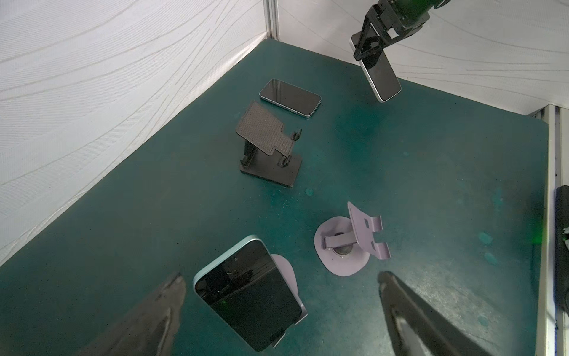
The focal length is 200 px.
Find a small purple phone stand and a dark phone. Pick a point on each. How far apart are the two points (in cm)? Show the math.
Small purple phone stand: at (344, 242), depth ≈ 29.7 cm
Dark phone: at (279, 93), depth ≈ 50.1 cm
Gap in the image plane ≈ 29.8 cm
Depth gap = 50.1 − 29.7 = 20.4 cm
Distance = √(gap in the image plane² + depth gap²) = √(29.8² + 20.4²) = 36.1 cm
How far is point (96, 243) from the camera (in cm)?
35.5
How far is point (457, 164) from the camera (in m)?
0.377
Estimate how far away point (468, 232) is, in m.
0.317
